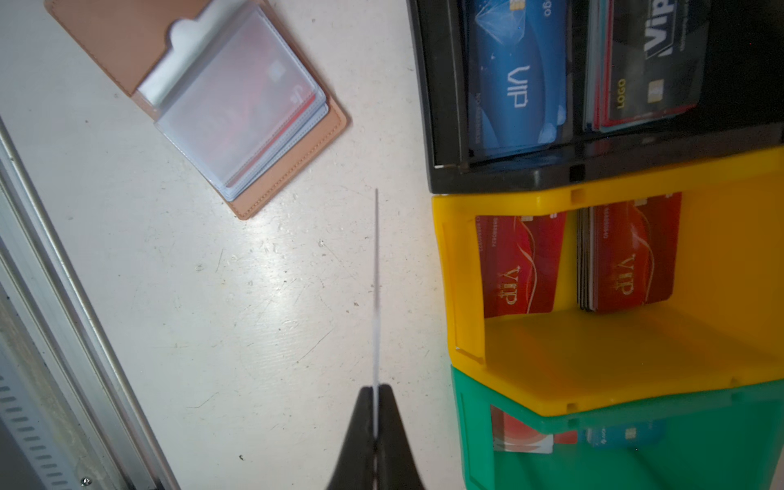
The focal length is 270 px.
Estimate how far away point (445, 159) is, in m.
0.159
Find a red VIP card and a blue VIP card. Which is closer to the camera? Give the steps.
Red VIP card: pixel (633, 242), depth ≈ 18.8 cm
Blue VIP card: pixel (515, 34), depth ≈ 15.6 cm
Compare the depths: 15.6 < 18.8
Closer: blue VIP card
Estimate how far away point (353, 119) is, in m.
0.188
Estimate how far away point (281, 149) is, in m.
0.185
